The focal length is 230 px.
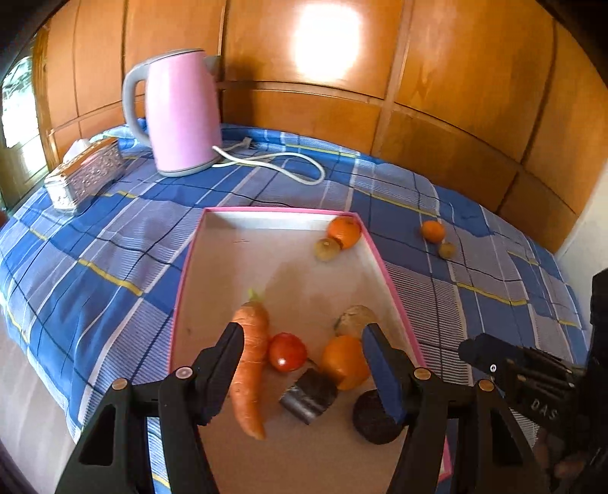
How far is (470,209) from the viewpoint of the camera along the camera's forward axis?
1.326ft

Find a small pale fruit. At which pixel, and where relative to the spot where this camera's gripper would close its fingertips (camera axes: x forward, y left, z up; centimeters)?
(326, 249), offset (11.4, -2.6, 5.1)

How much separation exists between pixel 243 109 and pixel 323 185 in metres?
0.298

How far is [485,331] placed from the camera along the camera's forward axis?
22.0 cm

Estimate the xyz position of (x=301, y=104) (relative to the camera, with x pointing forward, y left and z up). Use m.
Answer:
(0.424, 0.002, 0.350)

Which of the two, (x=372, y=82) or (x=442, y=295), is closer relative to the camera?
(x=442, y=295)

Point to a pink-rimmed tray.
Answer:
(384,262)

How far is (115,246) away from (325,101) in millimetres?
474

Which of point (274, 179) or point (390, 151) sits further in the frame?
point (390, 151)

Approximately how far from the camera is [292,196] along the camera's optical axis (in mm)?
346

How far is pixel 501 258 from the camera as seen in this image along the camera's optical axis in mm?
316

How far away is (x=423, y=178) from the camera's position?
17.22 inches

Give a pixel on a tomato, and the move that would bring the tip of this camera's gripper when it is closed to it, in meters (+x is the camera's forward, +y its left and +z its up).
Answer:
(287,351), offset (0.028, 0.010, -0.027)

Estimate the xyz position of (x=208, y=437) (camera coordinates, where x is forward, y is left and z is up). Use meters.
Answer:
(0.123, 0.067, -0.122)

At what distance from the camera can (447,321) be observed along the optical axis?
0.225 meters

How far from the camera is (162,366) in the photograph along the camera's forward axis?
0.517 ft

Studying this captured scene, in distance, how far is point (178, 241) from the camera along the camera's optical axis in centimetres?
25.4

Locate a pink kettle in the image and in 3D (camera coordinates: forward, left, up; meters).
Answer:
(178, 113), at (0.292, 0.208, 0.254)

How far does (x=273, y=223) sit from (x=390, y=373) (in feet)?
0.751

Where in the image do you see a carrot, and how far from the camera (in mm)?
(249, 364), 146 mm

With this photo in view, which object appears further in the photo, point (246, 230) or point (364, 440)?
point (246, 230)

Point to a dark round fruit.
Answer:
[376,422]

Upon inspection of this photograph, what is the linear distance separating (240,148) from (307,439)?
1.756 feet
